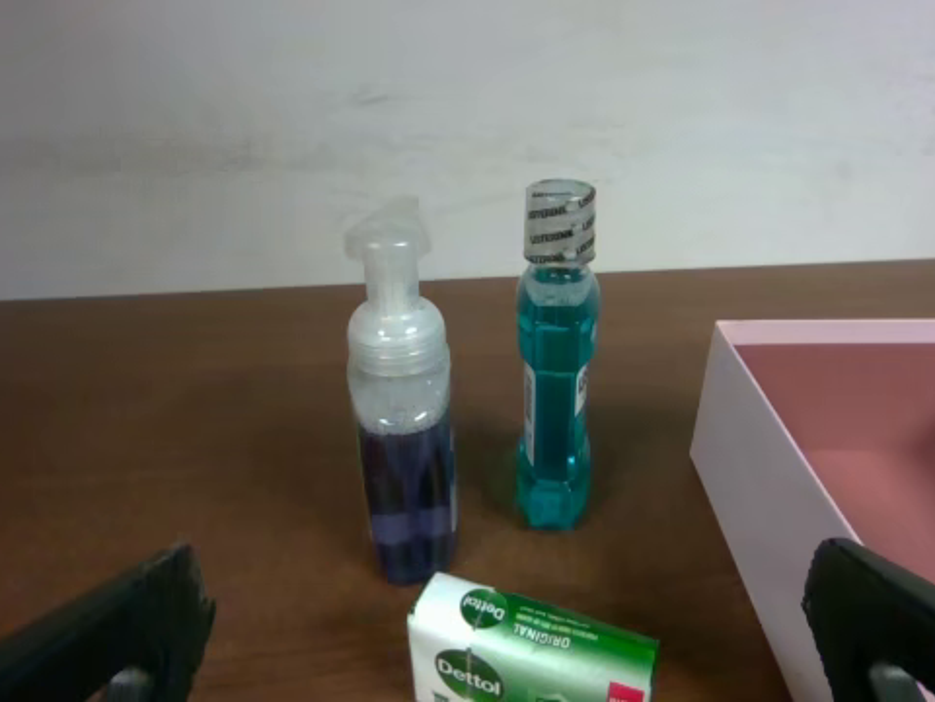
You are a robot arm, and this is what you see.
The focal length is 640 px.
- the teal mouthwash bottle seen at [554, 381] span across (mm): 33
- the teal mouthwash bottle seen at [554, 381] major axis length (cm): 17.9
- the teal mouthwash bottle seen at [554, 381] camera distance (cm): 28.8
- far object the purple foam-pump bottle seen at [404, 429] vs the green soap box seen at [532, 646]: purple foam-pump bottle
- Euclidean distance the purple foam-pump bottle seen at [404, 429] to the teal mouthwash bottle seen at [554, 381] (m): 0.071
